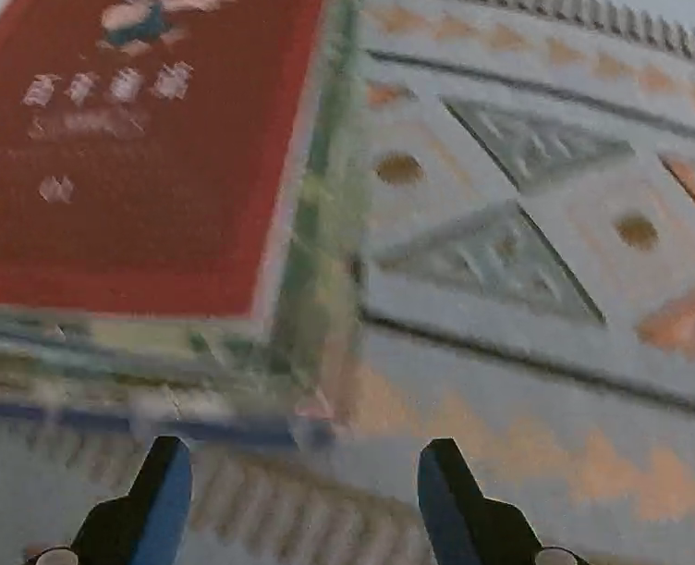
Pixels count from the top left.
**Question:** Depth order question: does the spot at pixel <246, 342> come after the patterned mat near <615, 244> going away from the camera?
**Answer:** nope

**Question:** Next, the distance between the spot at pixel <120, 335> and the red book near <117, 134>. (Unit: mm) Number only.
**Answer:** 71

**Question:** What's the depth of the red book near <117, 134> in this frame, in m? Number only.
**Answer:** 0.176

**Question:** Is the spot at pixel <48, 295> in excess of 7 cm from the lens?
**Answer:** yep

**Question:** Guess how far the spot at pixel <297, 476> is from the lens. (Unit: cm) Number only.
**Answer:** 17.4

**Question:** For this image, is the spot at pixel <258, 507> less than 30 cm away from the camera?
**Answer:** yep

